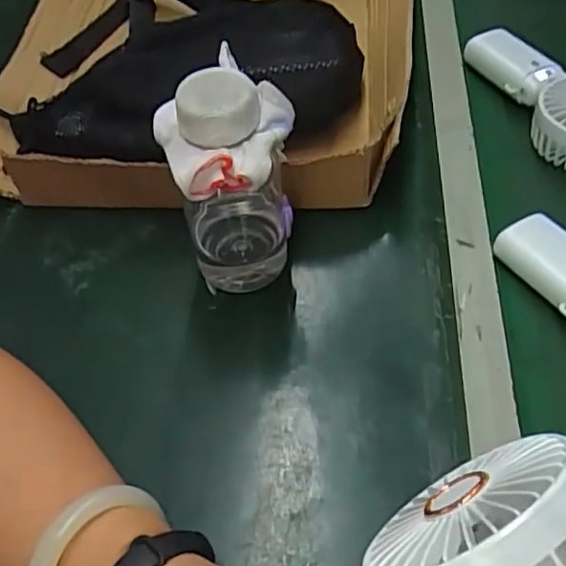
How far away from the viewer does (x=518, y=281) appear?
0.427m

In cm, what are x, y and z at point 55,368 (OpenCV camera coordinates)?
(-15.0, 5.7, 39.7)

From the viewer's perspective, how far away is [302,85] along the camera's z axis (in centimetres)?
49.6

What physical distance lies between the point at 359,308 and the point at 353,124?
0.187 m

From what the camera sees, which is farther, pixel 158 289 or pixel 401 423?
pixel 158 289

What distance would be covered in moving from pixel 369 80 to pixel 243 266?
0.241 metres

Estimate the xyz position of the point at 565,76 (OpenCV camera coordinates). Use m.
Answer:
(0.232, -0.170, 0.515)

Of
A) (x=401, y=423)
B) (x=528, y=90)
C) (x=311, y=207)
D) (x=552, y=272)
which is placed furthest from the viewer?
(x=528, y=90)

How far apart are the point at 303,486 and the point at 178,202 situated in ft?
0.748

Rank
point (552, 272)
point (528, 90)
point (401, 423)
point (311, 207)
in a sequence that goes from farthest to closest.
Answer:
1. point (528, 90)
2. point (311, 207)
3. point (552, 272)
4. point (401, 423)

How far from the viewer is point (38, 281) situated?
17.27 inches

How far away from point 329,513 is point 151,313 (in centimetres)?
18.2

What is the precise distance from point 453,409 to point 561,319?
105mm

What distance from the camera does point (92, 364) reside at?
1.313ft

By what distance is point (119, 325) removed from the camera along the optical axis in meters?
0.416

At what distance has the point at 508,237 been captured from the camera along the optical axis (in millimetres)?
434

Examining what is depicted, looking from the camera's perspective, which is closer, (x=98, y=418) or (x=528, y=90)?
(x=98, y=418)

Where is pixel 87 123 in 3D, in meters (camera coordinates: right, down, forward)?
(-0.151, -0.122, 0.471)

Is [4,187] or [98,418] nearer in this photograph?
[98,418]

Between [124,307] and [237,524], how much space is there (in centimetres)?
17.1

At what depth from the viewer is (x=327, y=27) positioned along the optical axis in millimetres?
500

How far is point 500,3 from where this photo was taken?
28.93 inches

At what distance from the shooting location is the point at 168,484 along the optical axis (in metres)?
0.351
